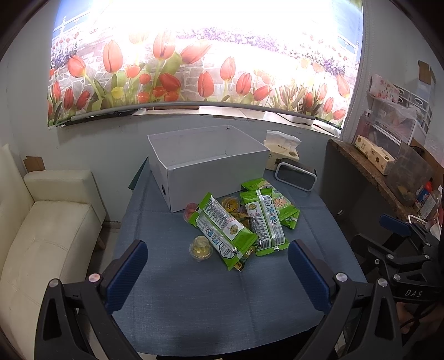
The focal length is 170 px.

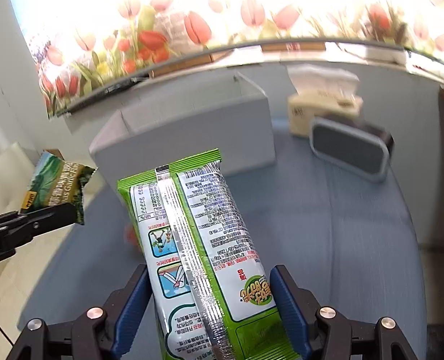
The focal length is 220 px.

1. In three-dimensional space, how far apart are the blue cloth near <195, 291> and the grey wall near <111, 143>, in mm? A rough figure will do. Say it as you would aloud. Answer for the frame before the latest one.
Six hundred ninety-eight millimetres
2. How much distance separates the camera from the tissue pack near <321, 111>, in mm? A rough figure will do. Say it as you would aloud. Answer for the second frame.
Three hundred fifty-one millimetres
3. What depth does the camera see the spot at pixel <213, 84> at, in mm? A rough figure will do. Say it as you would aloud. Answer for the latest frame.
Four hundred sixty-six millimetres
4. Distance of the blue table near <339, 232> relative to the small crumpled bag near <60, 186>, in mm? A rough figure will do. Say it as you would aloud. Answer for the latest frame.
Two hundred ninety-eight millimetres
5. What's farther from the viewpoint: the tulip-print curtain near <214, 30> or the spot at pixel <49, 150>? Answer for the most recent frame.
The spot at pixel <49, 150>
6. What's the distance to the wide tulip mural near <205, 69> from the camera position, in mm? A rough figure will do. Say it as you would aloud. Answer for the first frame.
Four hundred eighty-nine millimetres
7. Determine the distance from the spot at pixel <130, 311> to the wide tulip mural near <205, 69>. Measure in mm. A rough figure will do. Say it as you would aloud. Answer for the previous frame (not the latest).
Seven hundred one millimetres
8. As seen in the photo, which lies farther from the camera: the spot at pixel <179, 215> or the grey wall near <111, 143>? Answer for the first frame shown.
The grey wall near <111, 143>
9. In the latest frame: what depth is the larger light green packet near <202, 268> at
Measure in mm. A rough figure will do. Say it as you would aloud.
One hundred millimetres
